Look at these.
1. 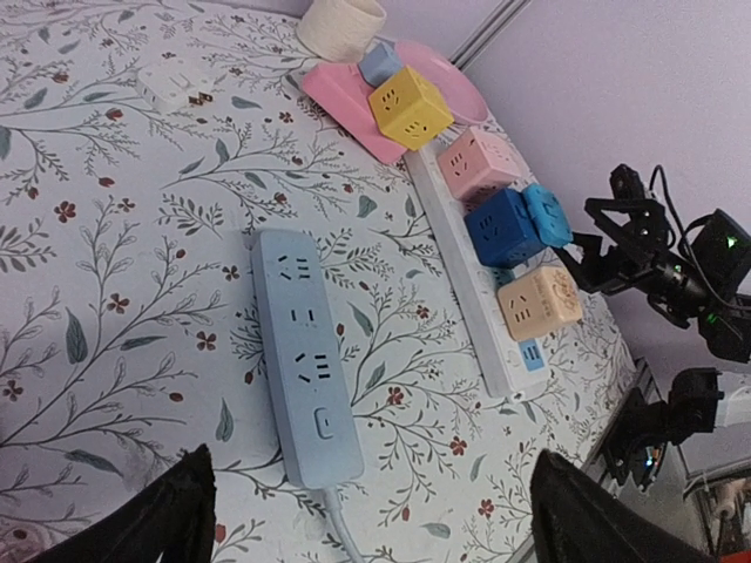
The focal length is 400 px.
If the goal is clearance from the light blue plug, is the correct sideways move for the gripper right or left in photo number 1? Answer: left
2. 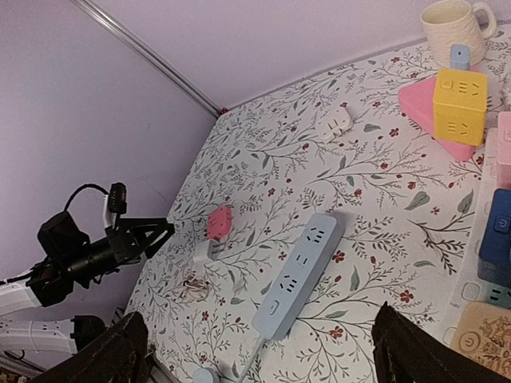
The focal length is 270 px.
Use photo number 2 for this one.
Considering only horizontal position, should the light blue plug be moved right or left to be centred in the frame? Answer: left
